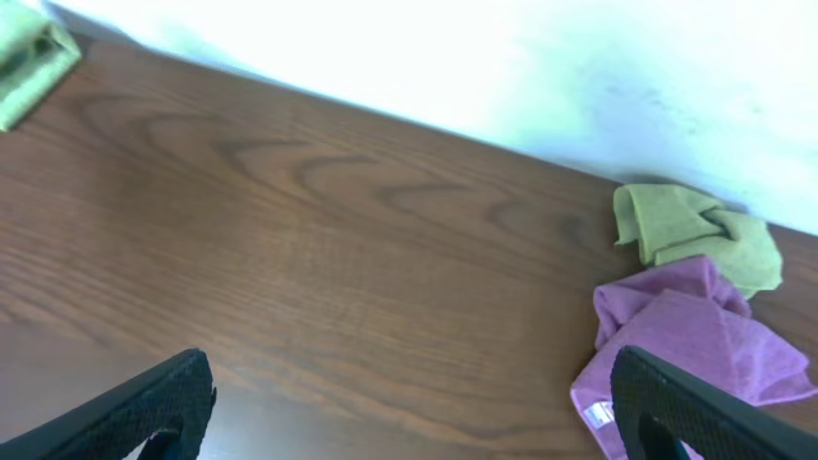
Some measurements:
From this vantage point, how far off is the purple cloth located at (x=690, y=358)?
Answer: It's 39.6 centimetres away.
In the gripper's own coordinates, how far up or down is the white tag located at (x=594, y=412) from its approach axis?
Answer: 27.8 centimetres down relative to the gripper axis.
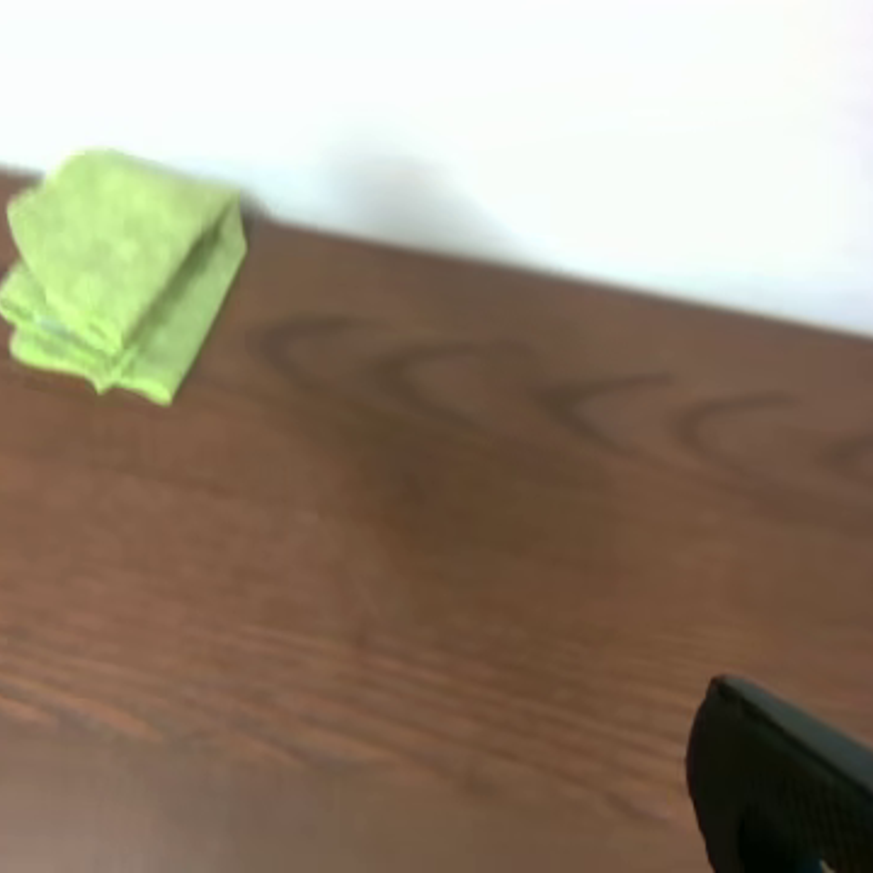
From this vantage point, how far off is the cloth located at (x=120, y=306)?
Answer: It's 46.0 centimetres away.
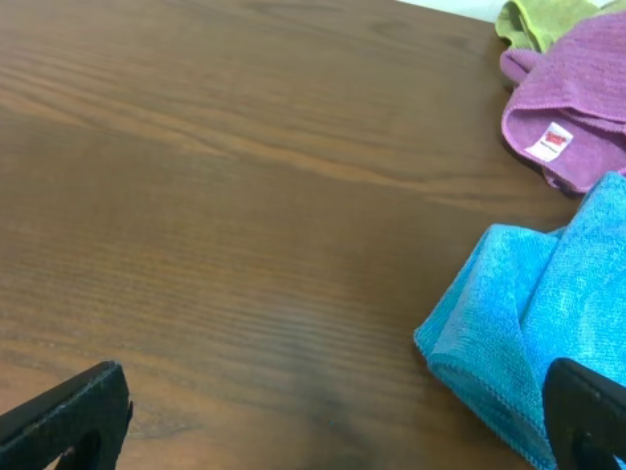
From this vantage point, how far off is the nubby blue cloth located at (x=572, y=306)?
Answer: It's 21.0 centimetres away.
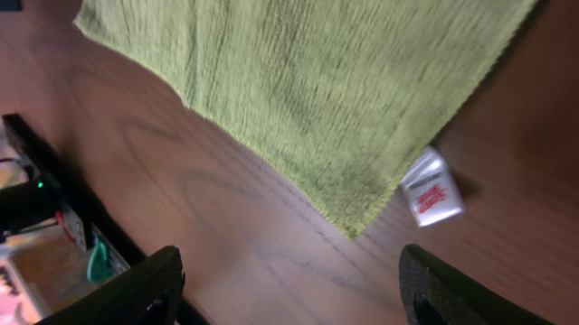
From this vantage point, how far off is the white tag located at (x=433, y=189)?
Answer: It's 12.9 centimetres away.
